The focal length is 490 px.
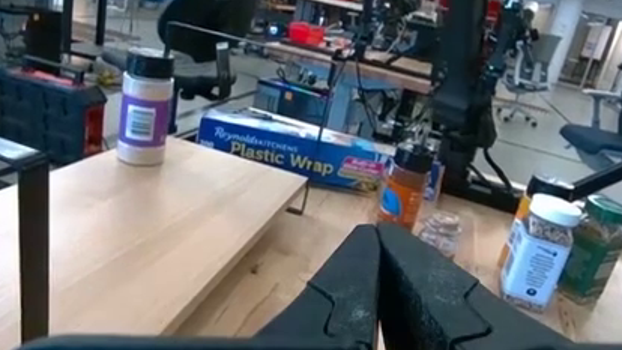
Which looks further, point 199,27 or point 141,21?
point 141,21

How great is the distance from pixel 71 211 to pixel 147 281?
0.360 ft

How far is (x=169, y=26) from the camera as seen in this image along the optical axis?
1.53 m

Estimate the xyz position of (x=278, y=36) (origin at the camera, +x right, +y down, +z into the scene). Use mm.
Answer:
(-167, -722, 2528)

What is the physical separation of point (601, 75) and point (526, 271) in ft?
13.17

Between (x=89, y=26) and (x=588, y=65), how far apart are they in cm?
400.1

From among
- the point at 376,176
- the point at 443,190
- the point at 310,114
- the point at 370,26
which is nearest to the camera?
the point at 376,176

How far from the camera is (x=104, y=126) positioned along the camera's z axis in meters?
2.69

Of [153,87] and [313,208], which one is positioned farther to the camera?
[313,208]

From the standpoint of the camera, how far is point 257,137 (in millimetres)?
667

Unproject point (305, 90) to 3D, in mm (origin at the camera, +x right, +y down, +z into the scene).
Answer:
(-25, -443, 2553)

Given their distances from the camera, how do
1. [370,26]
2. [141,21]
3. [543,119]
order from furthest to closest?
1. [141,21]
2. [543,119]
3. [370,26]

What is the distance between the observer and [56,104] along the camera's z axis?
2.31 meters

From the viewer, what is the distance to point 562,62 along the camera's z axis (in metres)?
3.89

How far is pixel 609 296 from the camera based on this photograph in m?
0.54

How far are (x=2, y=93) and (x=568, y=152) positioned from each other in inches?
136.73

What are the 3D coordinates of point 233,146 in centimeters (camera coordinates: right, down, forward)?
(-10.5, -3.9, 67.0)

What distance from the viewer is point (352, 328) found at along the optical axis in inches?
2.43

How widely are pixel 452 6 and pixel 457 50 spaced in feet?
0.19

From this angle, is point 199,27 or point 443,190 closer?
point 443,190

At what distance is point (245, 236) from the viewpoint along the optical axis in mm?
406

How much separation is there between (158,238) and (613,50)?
4290 mm

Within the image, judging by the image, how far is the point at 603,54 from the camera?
12.272 ft
